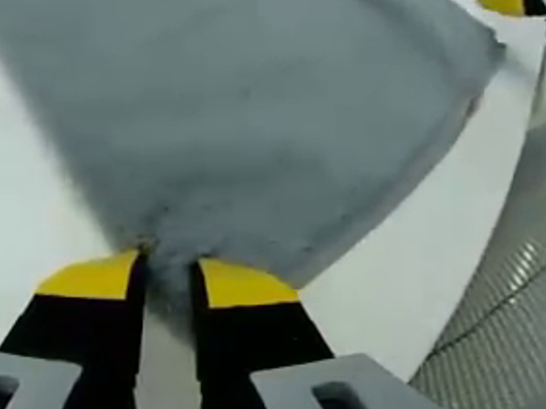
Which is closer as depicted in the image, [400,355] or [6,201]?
[6,201]

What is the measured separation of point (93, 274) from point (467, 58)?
279 mm

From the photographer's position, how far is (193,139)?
0.489 ft

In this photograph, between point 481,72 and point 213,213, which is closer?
point 213,213

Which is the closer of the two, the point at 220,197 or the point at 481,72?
the point at 220,197

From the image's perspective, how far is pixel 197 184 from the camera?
14.1 centimetres

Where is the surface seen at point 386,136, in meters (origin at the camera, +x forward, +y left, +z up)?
(0.193, -0.056, 0.030)

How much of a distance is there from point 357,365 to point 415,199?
122 millimetres

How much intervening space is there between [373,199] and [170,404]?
11.1cm

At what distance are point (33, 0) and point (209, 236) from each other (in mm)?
151

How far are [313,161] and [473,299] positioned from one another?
0.100 m

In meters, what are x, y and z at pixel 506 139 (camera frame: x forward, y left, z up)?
(0.242, -0.159, 0.029)

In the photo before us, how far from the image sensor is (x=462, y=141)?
0.727ft

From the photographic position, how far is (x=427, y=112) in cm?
21.6

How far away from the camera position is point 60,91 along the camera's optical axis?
14.3cm

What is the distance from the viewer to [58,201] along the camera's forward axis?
0.413 ft

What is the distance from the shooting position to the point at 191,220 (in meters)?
0.135

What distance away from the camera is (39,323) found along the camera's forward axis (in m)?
0.077

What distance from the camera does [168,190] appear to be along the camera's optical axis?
0.137 metres

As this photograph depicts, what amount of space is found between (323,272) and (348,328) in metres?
0.023

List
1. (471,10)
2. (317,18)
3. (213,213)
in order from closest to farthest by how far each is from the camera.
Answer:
(213,213) < (317,18) < (471,10)

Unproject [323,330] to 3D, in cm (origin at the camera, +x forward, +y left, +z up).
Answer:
(13.9, -1.9, -4.5)

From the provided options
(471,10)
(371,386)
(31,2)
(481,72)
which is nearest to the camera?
(371,386)
